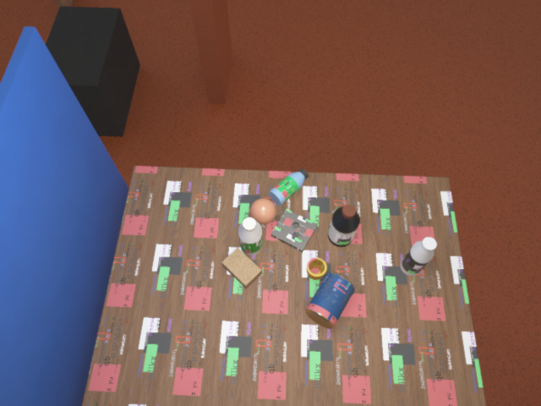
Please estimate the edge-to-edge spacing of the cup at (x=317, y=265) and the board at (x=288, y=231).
About 4.2 cm
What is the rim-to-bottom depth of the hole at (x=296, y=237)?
About 0.4 cm
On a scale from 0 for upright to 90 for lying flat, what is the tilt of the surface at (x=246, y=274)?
About 90°
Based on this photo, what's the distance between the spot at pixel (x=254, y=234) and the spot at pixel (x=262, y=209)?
About 9.6 cm
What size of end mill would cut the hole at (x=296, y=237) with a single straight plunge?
About 2.7 cm
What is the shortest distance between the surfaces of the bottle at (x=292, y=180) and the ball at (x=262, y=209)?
About 1.8 cm
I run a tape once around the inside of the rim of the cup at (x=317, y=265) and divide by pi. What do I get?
About 3.8 cm
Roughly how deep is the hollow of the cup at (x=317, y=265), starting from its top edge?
About 4.4 cm
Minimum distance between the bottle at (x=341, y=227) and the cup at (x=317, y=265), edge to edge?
About 6.9 cm
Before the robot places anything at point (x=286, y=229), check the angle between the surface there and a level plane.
About 0°
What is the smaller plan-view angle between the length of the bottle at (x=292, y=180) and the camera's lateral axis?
About 44°
